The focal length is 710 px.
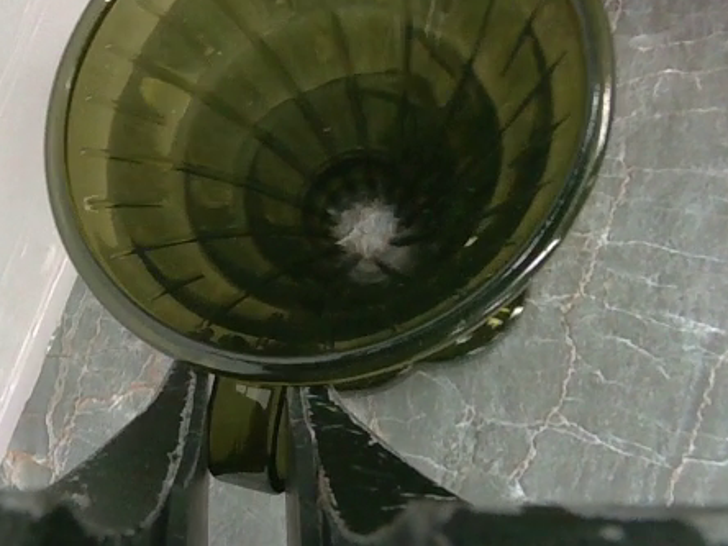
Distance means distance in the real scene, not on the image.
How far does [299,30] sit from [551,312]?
0.096 meters

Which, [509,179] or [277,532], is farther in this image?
[277,532]

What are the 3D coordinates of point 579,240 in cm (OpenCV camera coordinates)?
(5.5, -0.9, 19.4)

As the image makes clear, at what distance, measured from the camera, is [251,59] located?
16.8cm

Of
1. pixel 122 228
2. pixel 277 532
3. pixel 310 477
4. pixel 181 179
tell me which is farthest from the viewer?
pixel 277 532

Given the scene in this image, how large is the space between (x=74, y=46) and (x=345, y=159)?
0.243 feet

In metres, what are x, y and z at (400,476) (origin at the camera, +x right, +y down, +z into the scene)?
(0.004, 0.024, 0.083)

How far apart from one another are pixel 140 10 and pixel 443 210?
0.083 metres

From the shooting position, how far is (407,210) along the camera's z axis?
0.608 feet

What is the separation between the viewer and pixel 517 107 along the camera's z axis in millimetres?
146

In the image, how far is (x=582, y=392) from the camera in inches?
7.28

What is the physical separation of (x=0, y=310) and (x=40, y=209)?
0.124 ft

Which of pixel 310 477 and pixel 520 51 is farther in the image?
pixel 520 51

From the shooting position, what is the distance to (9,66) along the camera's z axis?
0.678ft

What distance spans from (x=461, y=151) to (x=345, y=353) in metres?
0.069

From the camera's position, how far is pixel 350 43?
6.64 inches

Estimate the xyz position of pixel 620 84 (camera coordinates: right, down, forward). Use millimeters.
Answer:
(67, -50, 199)

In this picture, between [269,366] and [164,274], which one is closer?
[269,366]

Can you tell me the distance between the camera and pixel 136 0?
0.484 feet

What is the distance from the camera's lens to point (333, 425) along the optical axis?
0.325 ft

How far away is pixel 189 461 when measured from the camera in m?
0.085

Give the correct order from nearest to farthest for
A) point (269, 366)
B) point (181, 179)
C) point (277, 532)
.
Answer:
point (269, 366) < point (181, 179) < point (277, 532)

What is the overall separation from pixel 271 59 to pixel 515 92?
59 millimetres
